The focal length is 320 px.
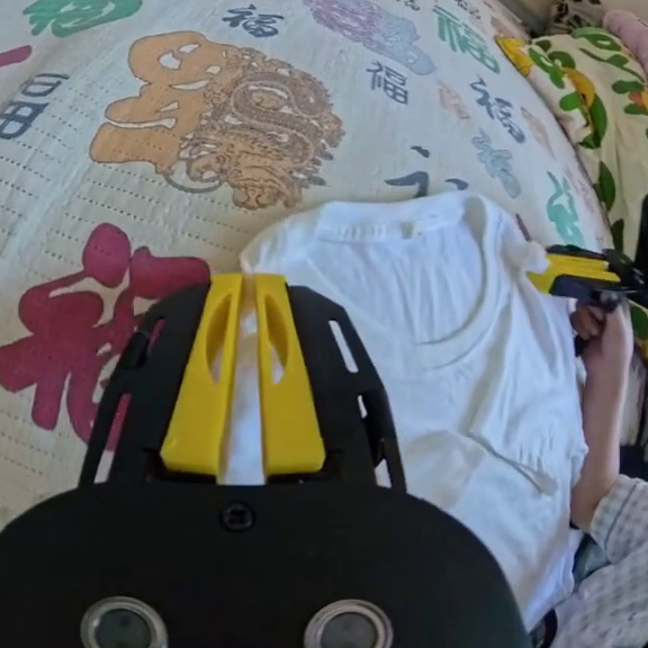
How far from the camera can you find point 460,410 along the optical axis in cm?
24.5

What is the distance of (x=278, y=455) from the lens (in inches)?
2.64

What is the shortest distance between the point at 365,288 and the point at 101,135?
21.7 centimetres

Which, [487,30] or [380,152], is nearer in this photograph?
[380,152]

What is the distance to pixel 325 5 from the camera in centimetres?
27.8

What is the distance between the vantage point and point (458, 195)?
0.265 metres

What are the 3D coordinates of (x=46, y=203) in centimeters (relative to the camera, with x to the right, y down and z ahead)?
(-16.8, -6.9, 13.2)

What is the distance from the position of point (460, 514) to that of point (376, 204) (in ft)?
0.858

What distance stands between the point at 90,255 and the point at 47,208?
45mm

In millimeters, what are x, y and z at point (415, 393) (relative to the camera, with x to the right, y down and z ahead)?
(67, 51, 229)

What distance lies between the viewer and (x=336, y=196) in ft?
0.738

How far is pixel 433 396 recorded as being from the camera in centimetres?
23.5

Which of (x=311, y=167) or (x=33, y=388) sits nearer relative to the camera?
(x=33, y=388)

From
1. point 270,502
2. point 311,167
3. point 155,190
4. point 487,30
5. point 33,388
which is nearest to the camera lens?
point 270,502

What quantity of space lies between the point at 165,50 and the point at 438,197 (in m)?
0.272

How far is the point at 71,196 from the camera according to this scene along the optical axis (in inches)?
5.58

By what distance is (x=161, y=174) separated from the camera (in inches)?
6.77

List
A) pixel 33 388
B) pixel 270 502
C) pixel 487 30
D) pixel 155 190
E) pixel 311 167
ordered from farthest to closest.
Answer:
pixel 487 30 → pixel 311 167 → pixel 155 190 → pixel 33 388 → pixel 270 502

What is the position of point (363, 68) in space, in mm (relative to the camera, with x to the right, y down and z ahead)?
(59, -269, 271)

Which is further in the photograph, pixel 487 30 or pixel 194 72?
pixel 487 30

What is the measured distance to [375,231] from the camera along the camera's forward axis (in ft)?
0.767

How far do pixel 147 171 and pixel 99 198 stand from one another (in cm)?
3.8

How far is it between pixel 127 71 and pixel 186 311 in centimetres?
22.8
